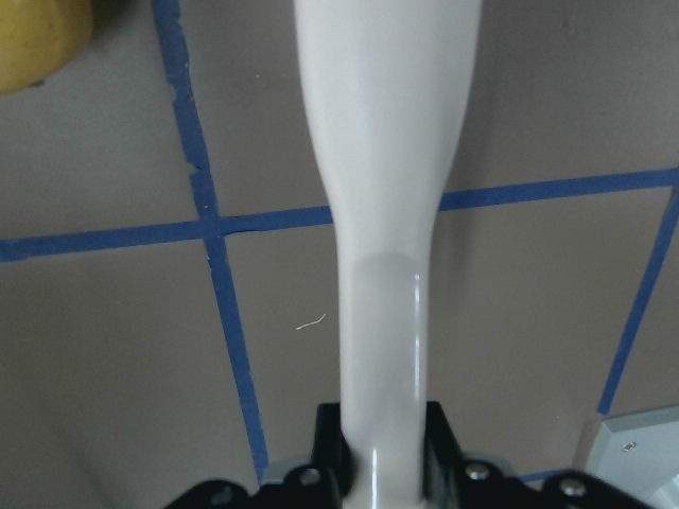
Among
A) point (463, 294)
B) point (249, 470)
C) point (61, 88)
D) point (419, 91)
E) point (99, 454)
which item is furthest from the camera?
point (249, 470)

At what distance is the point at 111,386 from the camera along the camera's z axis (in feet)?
0.899

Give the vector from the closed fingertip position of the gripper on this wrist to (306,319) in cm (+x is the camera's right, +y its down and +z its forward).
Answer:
(-3.1, -2.3, 10.9)

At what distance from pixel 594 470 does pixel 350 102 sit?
1.261ft

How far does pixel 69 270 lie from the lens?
0.234 metres

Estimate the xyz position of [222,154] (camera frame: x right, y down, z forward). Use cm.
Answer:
(-5.2, -4.5, 21.5)

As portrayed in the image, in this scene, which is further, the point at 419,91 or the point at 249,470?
the point at 249,470

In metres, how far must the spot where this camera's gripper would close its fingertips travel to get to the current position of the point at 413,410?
0.039

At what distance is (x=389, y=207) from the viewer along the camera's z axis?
0.112 metres

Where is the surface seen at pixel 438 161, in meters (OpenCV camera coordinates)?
(0.022, -0.021, 0.112)

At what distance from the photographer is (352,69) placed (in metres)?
0.104

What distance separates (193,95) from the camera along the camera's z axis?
0.201m

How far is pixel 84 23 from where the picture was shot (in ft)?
0.521

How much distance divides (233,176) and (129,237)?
57 mm

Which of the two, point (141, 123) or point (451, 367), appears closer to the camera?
point (141, 123)

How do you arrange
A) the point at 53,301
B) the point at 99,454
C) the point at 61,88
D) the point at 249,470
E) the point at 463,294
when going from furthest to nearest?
the point at 249,470, the point at 99,454, the point at 463,294, the point at 53,301, the point at 61,88

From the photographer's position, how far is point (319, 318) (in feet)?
0.886

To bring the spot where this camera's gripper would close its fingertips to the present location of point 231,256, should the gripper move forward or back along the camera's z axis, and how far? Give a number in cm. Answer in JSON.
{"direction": "forward", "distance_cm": 8.1}

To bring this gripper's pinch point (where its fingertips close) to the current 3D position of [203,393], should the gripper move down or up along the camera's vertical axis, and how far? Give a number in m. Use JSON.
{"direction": "down", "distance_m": 0.023}

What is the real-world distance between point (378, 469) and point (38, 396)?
227mm

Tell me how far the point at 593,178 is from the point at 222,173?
0.183 meters

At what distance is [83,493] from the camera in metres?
0.317

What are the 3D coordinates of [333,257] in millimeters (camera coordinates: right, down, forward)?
(-4, 0, 251)

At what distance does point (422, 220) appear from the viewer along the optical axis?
0.115 m

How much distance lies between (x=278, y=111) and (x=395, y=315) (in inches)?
4.90

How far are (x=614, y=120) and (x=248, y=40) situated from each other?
0.566 feet

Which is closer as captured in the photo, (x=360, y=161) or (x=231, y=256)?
(x=360, y=161)
